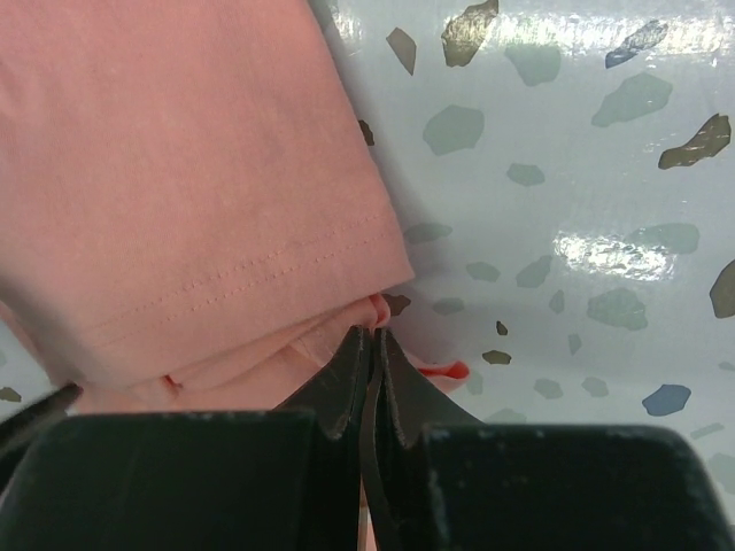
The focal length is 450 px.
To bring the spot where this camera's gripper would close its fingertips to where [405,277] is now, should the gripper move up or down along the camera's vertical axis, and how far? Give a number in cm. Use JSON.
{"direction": "up", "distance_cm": 2.0}

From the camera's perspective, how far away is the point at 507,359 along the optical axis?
0.170m

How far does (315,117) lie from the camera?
0.441ft

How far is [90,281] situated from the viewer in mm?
142

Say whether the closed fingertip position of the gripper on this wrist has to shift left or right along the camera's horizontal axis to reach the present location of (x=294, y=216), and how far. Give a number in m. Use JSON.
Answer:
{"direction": "left", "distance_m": 0.024}

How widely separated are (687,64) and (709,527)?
136 mm

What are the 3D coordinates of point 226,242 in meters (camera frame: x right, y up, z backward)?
(-0.045, 0.012, -0.137)

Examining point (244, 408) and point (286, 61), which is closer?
point (286, 61)

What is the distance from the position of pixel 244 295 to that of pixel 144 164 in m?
0.050

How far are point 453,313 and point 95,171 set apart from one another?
12.8 cm

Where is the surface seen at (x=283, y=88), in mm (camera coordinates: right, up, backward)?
(-28, 57, -132)

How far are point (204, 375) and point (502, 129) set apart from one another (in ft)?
0.410

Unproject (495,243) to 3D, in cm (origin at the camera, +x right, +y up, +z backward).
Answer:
(4.1, 1.3, -15.5)

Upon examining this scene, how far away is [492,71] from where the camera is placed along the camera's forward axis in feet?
0.445

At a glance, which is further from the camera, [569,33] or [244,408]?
[244,408]

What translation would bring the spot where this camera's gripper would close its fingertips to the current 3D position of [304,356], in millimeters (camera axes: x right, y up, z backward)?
(-22, -7, 0)

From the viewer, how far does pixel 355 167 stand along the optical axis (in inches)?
5.46

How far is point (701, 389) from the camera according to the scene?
155 mm

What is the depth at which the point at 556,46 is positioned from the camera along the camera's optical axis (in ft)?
0.422

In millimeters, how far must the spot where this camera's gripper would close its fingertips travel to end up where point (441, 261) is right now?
38

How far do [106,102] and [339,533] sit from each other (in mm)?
140

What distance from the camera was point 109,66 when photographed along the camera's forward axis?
0.441ft

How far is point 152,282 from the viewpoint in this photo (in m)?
0.138

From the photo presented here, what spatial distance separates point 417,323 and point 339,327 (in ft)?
0.125

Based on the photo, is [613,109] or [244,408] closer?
[613,109]
